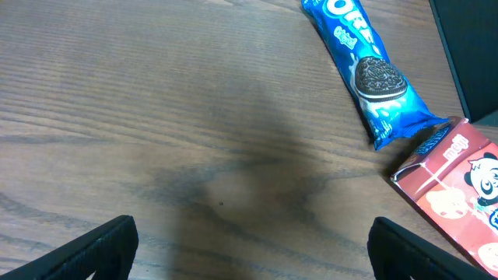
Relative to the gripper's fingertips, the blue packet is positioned 11 centimetres right, 1 centimetre up and 12 centimetres forward.
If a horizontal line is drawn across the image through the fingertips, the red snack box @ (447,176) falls above it.
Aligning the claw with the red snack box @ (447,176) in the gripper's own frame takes 14 centimetres right and 3 centimetres down.
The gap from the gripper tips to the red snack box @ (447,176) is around 16 centimetres.
